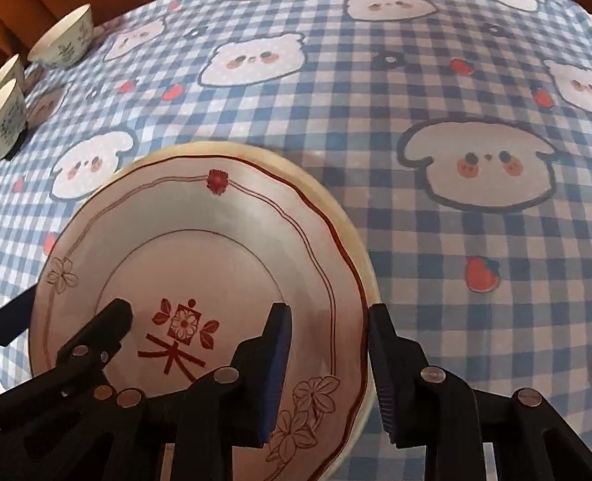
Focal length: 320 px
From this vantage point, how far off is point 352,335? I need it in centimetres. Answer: Around 10.0 centimetres.
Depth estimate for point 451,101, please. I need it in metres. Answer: Around 0.202 metres.
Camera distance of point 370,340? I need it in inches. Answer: Around 3.7 inches.
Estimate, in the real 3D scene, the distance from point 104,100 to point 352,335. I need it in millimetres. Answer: Around 342 millimetres.
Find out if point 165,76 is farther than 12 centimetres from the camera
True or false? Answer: True.
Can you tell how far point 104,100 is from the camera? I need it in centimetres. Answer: Around 28.1 centimetres.
